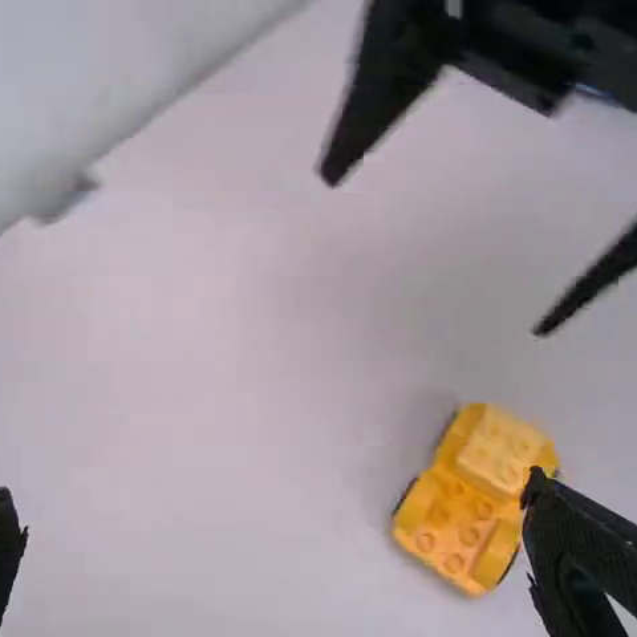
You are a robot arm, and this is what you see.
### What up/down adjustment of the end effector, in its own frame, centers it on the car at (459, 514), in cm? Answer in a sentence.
The up/down move of the end effector in its own frame that lines it up with the car at (459, 514) is 13.3 cm down.

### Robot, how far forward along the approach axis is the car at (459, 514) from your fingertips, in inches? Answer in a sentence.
The approach depth from the fingertips to the car at (459, 514) is about 5.0 in.

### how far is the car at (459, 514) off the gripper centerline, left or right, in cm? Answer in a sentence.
With respect to the gripper tips, the lateral displacement of the car at (459, 514) is 9.8 cm to the right.

